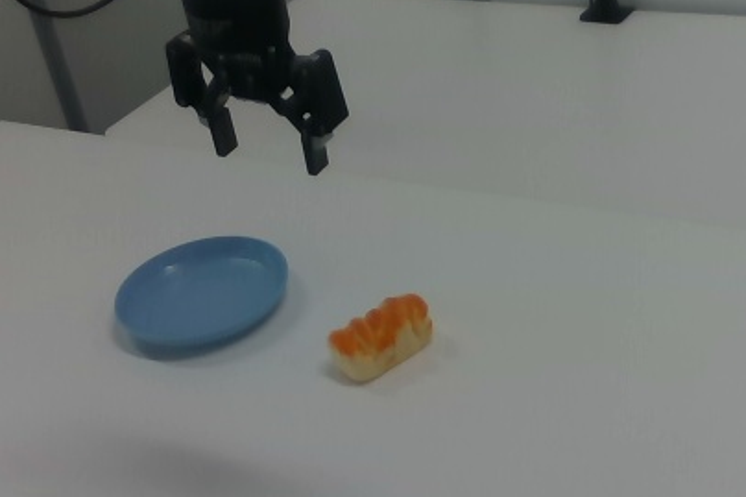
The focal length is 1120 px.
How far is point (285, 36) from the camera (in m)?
0.845
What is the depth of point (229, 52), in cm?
82.7
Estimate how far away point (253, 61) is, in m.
0.854
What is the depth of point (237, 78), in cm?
87.2
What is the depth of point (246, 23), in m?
0.816
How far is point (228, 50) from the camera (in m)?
0.826
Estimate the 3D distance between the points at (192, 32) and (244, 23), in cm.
4.6
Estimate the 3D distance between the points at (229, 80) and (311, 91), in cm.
7.6
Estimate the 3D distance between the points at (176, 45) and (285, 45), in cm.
9.8
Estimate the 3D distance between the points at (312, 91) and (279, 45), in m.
0.043
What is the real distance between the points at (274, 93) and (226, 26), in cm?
6.6
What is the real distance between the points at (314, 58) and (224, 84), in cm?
8.3
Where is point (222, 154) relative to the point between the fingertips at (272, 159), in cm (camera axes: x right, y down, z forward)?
-4.3, -0.5, 1.0
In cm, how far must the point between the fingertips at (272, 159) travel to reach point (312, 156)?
5.4
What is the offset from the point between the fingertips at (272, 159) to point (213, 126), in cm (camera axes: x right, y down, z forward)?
-4.8, -2.7, -0.6
